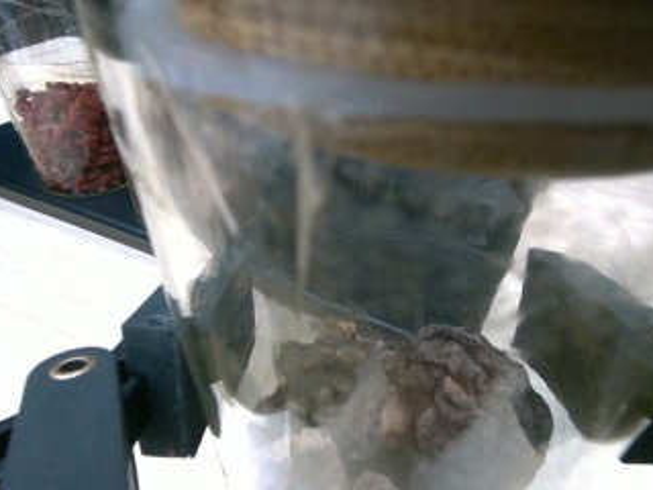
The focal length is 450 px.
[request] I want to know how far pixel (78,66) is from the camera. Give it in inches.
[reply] 9.8
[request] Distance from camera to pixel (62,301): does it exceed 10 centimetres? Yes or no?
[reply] Yes.
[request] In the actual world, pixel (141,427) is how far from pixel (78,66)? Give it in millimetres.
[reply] 243
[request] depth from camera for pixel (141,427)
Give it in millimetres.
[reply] 72
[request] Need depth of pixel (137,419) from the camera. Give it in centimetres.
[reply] 7.1
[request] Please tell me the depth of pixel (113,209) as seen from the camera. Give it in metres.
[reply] 0.281
